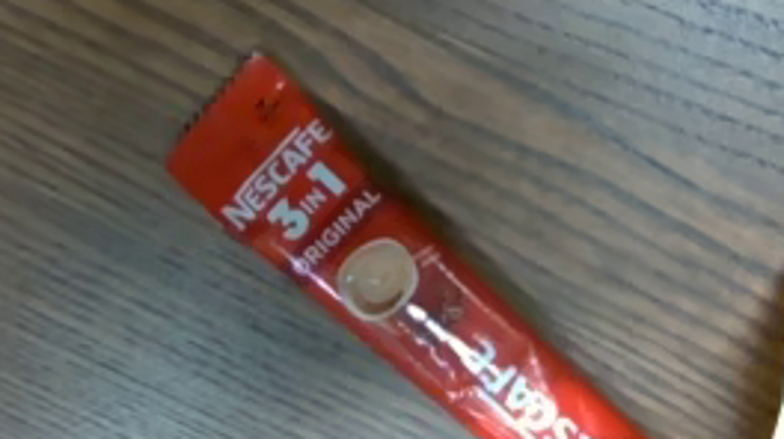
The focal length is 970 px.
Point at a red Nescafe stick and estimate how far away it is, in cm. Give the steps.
Location: (265, 167)
Edge pixels: (411, 377), (494, 293)
Size in the image = sqrt((494 - 411)^2 + (377 - 293)^2) = 118 px
Actual size: about 2.6 cm
Depth = focal length * actual size / size in the image = 970 * 2.6 / 118 = 21.4 cm
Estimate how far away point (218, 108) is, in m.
0.21
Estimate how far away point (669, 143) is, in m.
0.21
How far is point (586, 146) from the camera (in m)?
0.21
